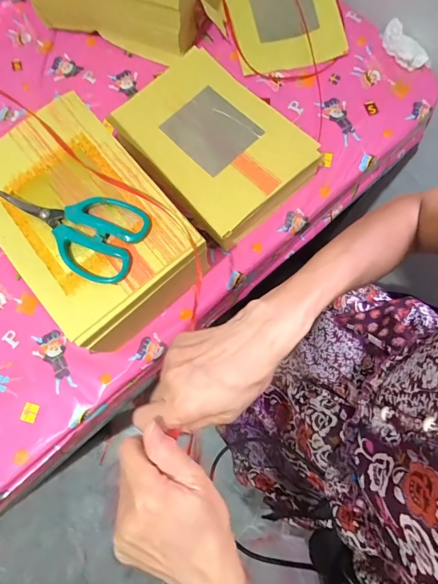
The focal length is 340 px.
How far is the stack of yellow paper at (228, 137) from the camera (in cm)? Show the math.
Edges: (158, 76), (277, 208)
True span ≈ 23.8 cm
Span in pixels = √((277 − 158)² + (208 − 76)²) = 178 px
Distance = focal length × true span ÷ span in pixels = 340 × 23.8 ÷ 178 = 45.5 cm
